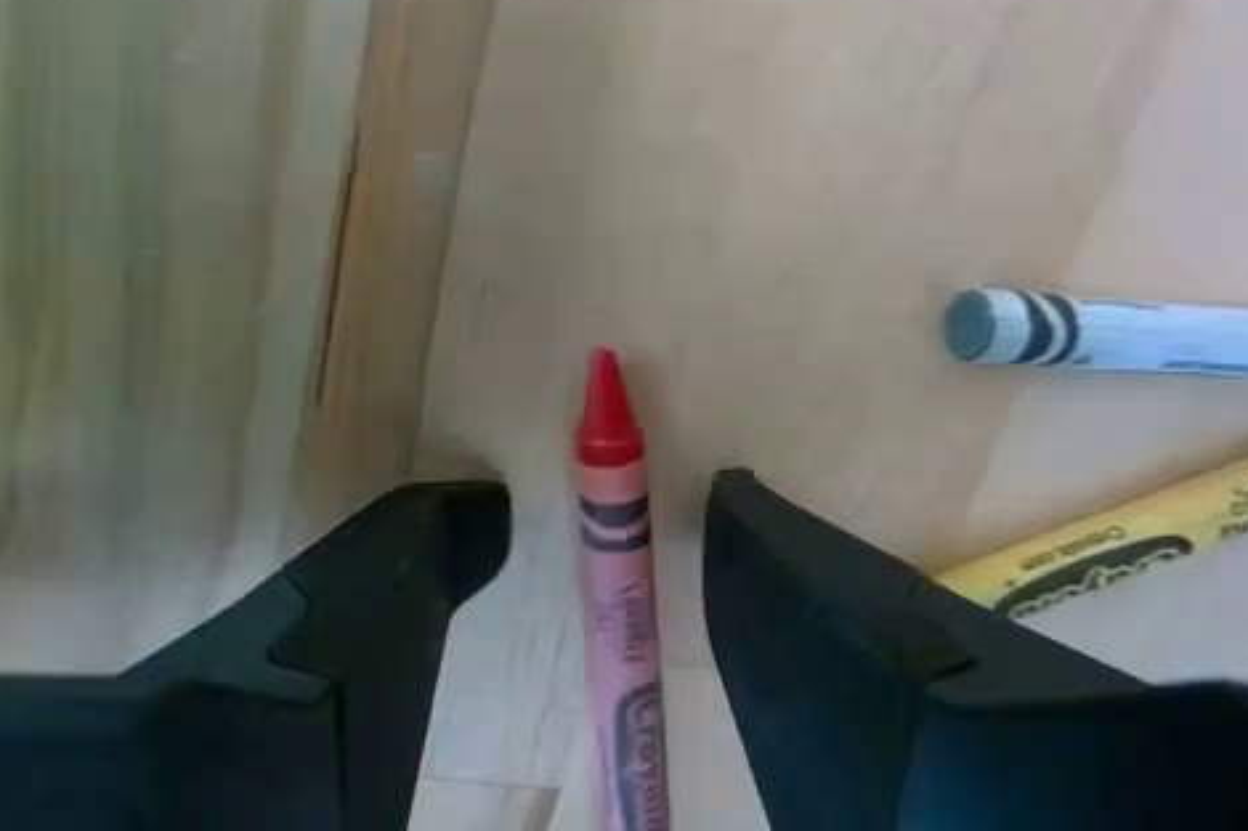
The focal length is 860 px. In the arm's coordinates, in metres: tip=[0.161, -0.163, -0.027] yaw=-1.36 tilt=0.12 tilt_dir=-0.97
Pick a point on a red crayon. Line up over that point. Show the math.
Red crayon: at (612, 593)
Going straight down, the gripper lands at: (584, 509)
Offset right in the picture ~ 0.000 m
Offset up in the picture ~ -0.001 m
Picture right, in the arm's axes = (cos(yaw), sin(yaw)) = (cos(-1.36), sin(-1.36)) = (0.209, -0.978)
Picture up, in the arm's axes = (-sin(yaw), cos(yaw)) = (0.978, 0.209)
Move = offset right * picture right + offset up * picture up = 0.000 * (0.209, -0.978) + (-0.001) * (0.978, 0.209) = (-0.001, 0.000) m
New position = tip + move = (0.161, -0.163) + (-0.001, 0.000) = (0.160, -0.163) m
Distance to move = sqrt((-0.001)**2 + 0.000**2) = 0.001 m
Lined up before moving (within 0.02 m)? 0.001 < 0.02, so yes
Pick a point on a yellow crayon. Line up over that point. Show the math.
Yellow crayon: at (1151, 534)
Going straight down, the gripper lands at: (584, 509)
Offset right in the picture ~ 0.065 m
Offset up in the picture ~ 0.001 m
Picture right, in the arm's axes = (cos(yaw), sin(yaw)) = (cos(-1.36), sin(-1.36)) = (0.209, -0.978)
Picture up, in the arm's axes = (-sin(yaw), cos(yaw)) = (0.978, 0.209)
Move = offset right * picture right + offset up * picture up = 0.065 * (0.209, -0.978) + 0.001 * (0.978, 0.209) = (0.015, -0.063) m
New position = tip + move = (0.161, -0.163) + (0.015, -0.063) = (0.176, -0.226) m
Distance to move = sqrt(0.015**2 + (-0.063)**2) = 0.065 m
Lined up before moving (within 0.02 m)? 0.065 >= 0.02, so no
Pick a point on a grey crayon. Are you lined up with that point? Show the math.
Grey crayon: at (1151, 335)
Going straight down, the gripper lands at: (584, 509)
Offset right in the picture ~ 0.058 m
Offset up in the picture ~ 0.026 m
Picture right, in the arm's axes = (cos(yaw), sin(yaw)) = (cos(-1.36), sin(-1.36)) = (0.209, -0.978)
Picture up, in the arm's axes = (-sin(yaw), cos(yaw)) = (0.978, 0.209)
Move = offset right * picture right + offset up * picture up = 0.058 * (0.209, -0.978) + 0.026 * (0.978, 0.209) = (0.038, -0.051) m
New position = tip + move = (0.161, -0.163) + (0.038, -0.051) = (0.199, -0.214) m
Distance to move = sqrt(0.038**2 + (-0.051)**2) = 0.064 m
Lined up (within 0.02 m)? 0.064 >= 0.02, so no
